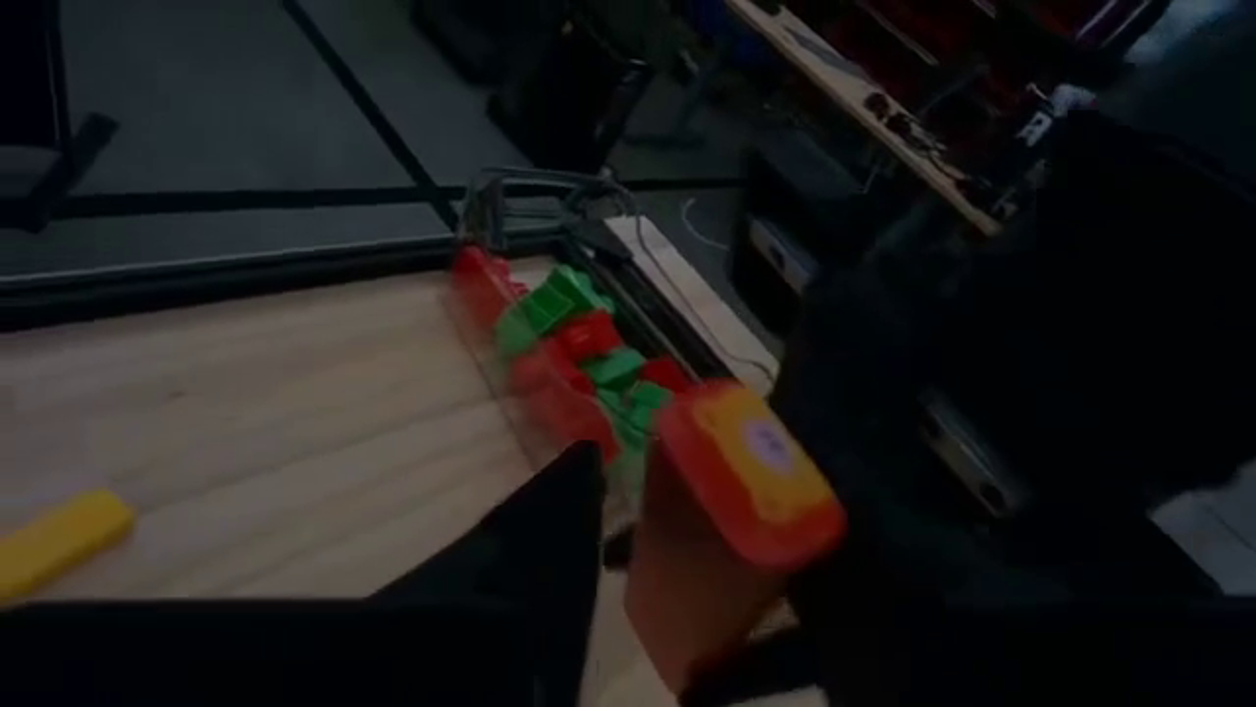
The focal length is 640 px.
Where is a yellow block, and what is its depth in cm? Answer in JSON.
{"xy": [59, 541], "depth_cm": 28.3}
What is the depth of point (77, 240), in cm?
131.4
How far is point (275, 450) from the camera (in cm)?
37.2
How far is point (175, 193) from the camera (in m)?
1.52
